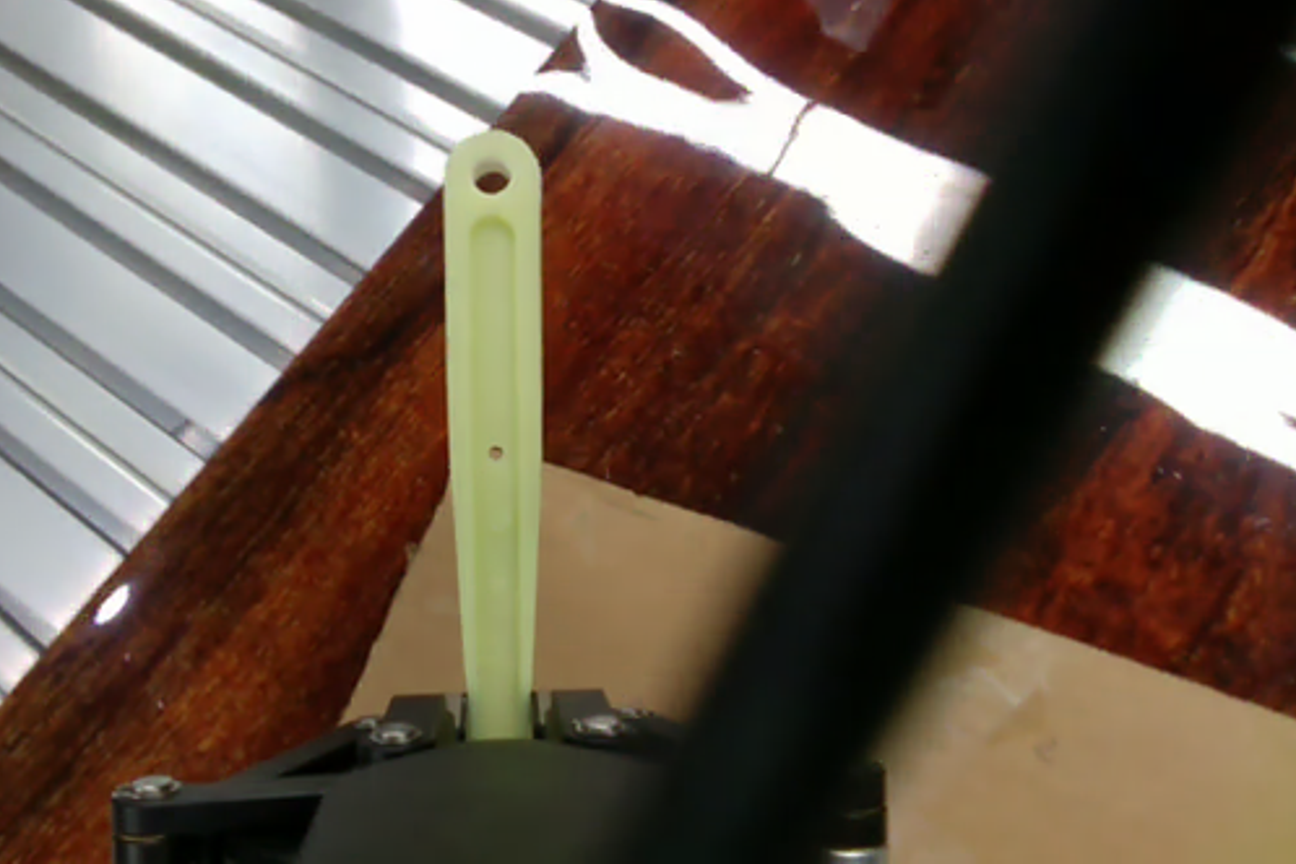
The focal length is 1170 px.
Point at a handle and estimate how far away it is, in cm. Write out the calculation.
Location: (495, 422)
Endpoints: (448, 435), (542, 435)
Span in the image = 542 - 448 = 94 px
Real span ~ 1.3 cm
Depth = focal length * real span / span in the image = 1170 * 1.3 / 94 = 16.2 cm
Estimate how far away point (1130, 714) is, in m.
0.31
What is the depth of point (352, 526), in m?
0.37
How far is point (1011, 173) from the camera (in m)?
0.39
